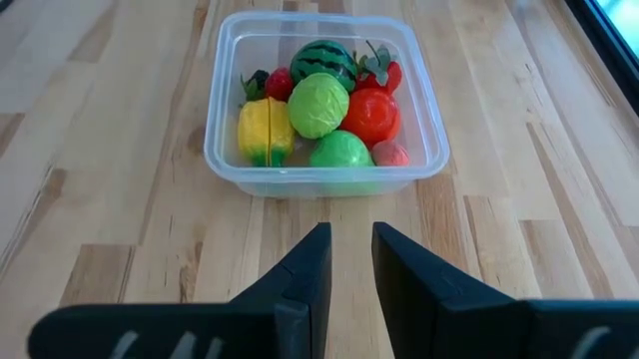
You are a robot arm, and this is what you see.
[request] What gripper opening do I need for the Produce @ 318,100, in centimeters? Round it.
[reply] My estimate is 5 centimeters.
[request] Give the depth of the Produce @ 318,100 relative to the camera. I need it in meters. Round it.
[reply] 0.24 meters.
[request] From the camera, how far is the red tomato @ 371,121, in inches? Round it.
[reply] Its depth is about 11 inches.
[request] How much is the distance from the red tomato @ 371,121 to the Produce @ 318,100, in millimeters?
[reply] My estimate is 54 millimeters.
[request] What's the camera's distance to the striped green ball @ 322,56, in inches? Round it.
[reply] Approximately 11 inches.
